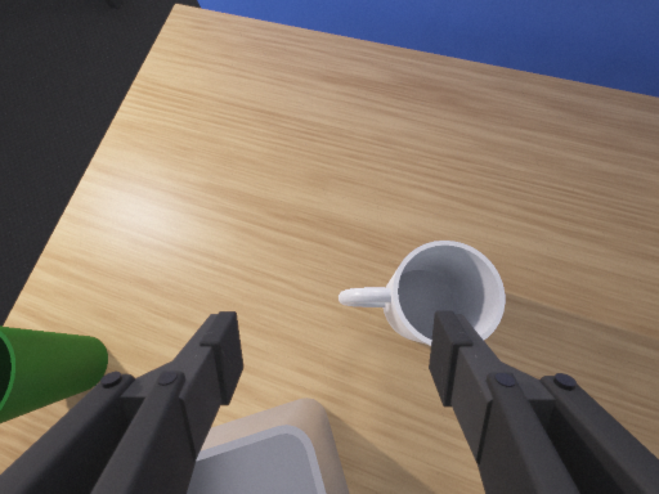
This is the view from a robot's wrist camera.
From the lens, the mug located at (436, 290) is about 28.7 cm away.
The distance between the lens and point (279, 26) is 38.0 cm.
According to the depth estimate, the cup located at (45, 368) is 23.6 cm from the camera.
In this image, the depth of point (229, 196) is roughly 33.3 cm.
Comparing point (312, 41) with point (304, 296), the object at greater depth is point (312, 41).
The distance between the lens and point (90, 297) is 32.1 cm.
